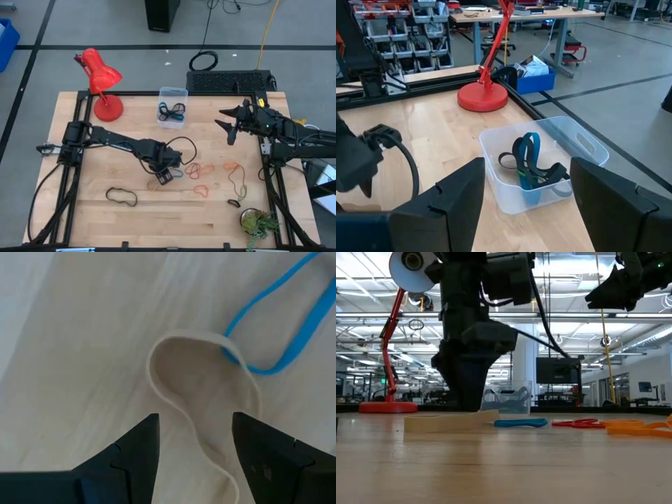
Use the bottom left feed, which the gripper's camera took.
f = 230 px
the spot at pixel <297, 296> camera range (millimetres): 117
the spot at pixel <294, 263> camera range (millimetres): 113
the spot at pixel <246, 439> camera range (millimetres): 88
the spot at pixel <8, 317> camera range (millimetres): 116
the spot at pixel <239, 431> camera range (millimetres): 95
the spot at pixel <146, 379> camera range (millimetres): 124
